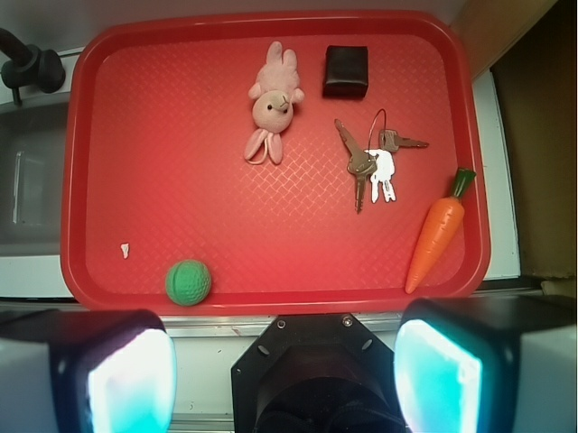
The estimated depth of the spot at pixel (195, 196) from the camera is 31 cm.
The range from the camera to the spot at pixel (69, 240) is 29 cm.
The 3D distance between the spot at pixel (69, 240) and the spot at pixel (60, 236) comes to 4 cm.
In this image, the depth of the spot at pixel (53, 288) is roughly 32 cm.
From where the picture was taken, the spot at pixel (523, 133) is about 29 cm away.
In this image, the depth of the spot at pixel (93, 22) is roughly 31 cm.
